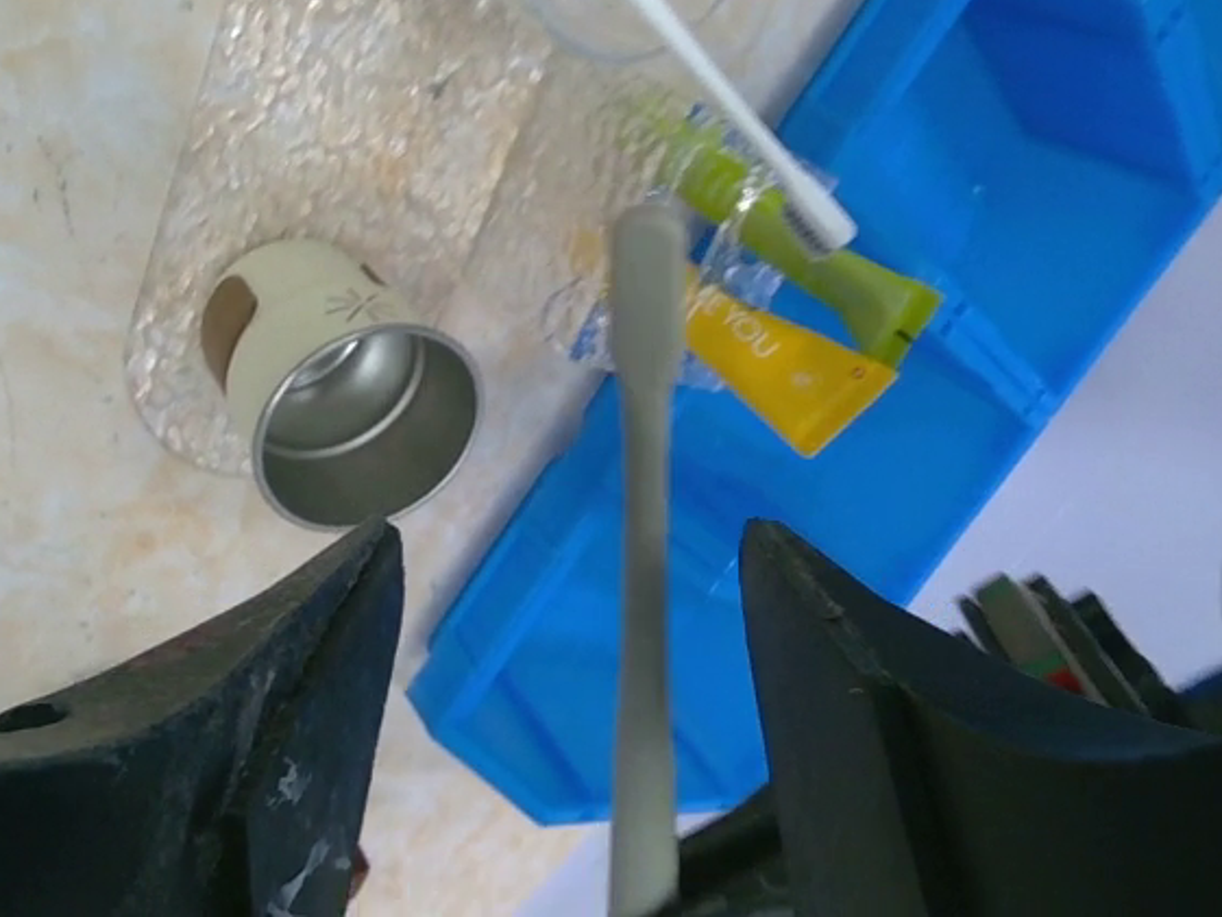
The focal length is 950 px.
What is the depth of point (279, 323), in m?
0.296
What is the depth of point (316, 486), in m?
0.323
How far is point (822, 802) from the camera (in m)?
0.099
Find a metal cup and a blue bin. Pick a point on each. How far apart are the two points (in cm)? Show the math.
Metal cup: pixel (345, 377), depth ≈ 35.7 cm
Blue bin: pixel (1070, 66), depth ≈ 46.1 cm
Gap across the image ≈ 36.4 cm
Depth gap = 46.1 - 35.7 = 10.4 cm
Total distance = sqrt(gap across the image^2 + depth gap^2) = sqrt(36.4^2 + 10.4^2) = 37.9 cm
